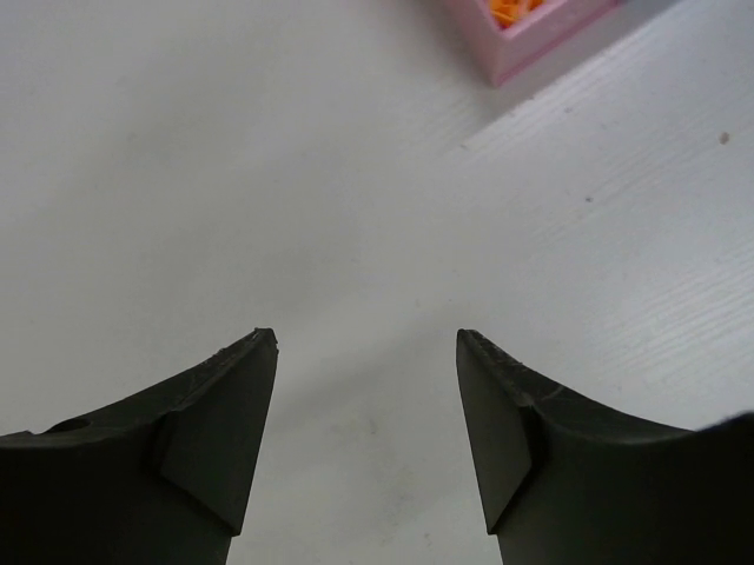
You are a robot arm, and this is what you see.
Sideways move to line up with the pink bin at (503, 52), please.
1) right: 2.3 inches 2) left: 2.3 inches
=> 1) right: 2.3 inches
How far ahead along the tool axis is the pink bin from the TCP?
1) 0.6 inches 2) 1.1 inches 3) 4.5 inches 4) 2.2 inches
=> 3) 4.5 inches
